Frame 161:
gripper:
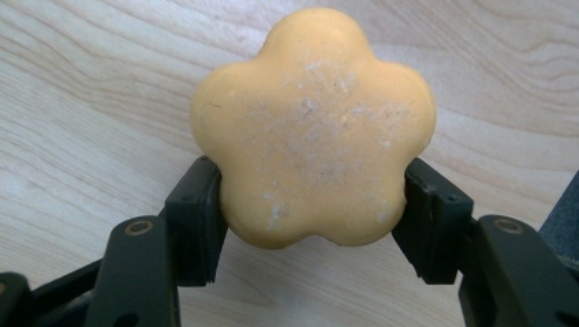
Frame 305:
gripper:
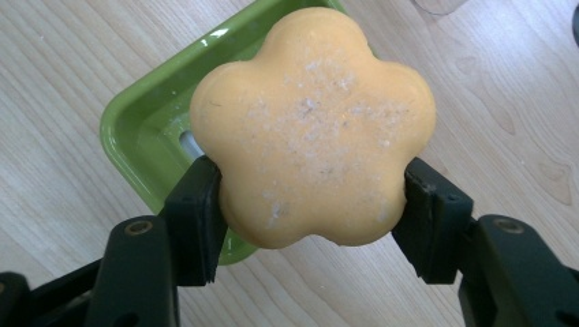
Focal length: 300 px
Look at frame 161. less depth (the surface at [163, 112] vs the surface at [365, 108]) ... The surface at [365, 108].
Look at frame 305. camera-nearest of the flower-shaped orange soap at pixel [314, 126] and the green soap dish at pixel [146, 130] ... The flower-shaped orange soap.
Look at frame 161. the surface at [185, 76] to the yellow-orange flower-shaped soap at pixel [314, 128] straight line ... 7 centimeters.
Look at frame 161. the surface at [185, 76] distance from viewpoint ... 12 centimeters.
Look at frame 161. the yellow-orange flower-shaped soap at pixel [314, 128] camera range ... 7 centimeters.
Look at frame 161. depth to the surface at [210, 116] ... 7 centimeters.
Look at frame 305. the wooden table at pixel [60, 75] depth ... 15 centimeters.
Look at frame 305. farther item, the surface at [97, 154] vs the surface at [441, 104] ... The surface at [441, 104].
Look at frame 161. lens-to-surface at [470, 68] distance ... 13 centimeters.
